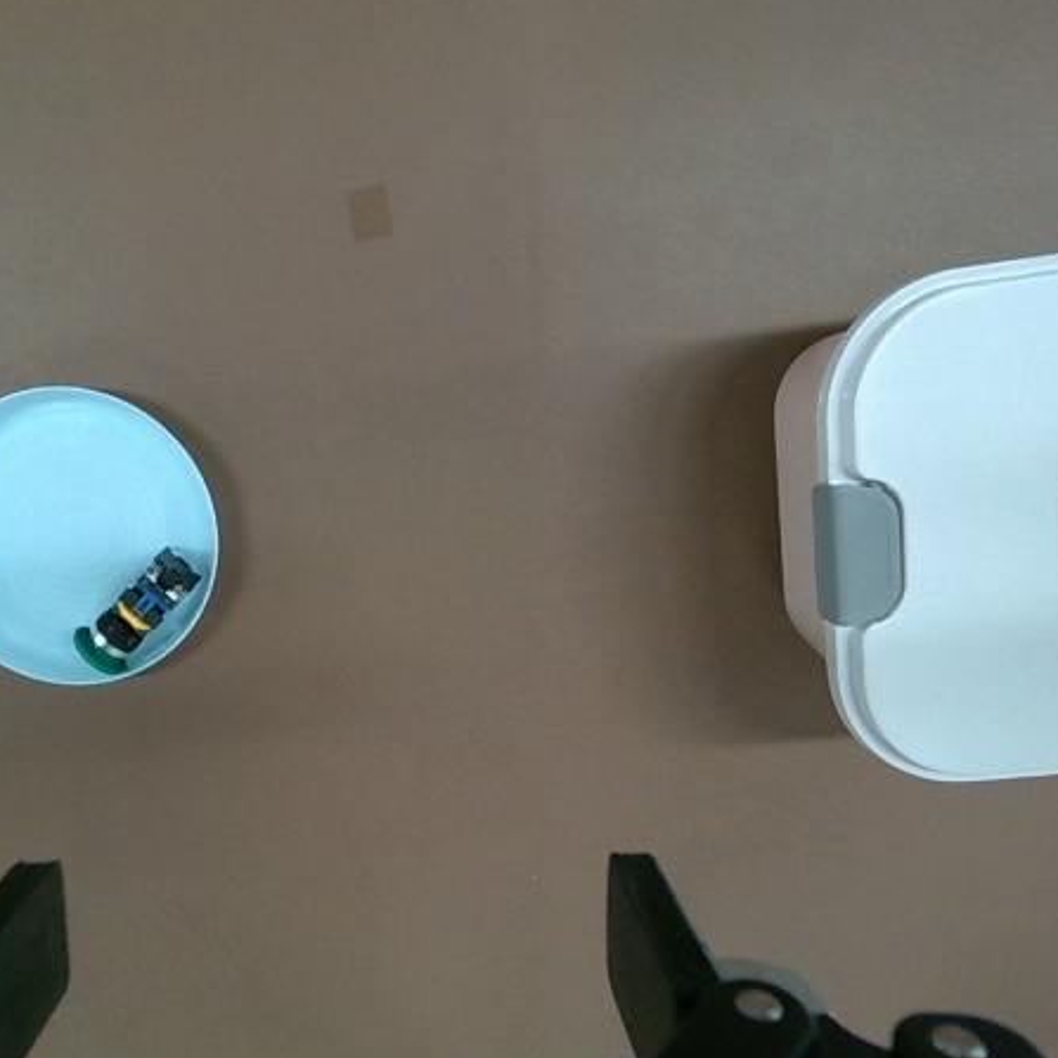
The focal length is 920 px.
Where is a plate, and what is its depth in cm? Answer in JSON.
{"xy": [57, 491], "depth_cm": 56.8}
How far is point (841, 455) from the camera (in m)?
0.407
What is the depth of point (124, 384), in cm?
55.7
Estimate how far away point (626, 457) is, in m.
0.555
